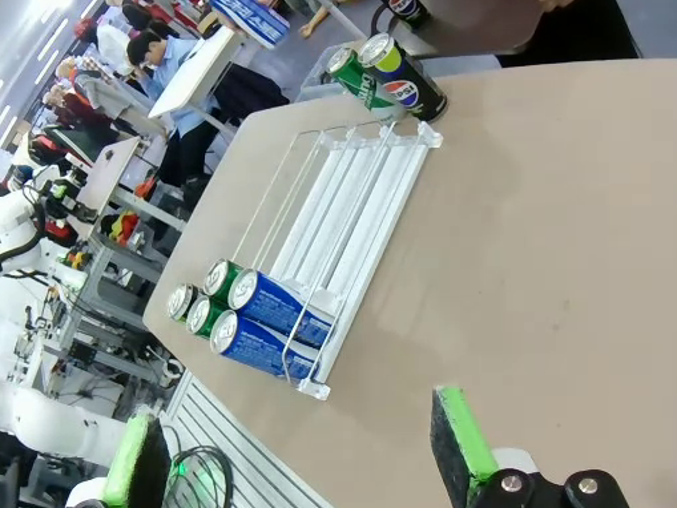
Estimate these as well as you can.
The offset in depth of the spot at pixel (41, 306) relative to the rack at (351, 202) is 191.7 cm.
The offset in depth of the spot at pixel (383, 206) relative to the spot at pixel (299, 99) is -229.4 cm.
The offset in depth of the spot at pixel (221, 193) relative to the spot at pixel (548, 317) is 67.5 cm.
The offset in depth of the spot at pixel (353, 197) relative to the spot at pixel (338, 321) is 9.9 cm.
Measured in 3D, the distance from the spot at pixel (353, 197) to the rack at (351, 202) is 0.8 cm.
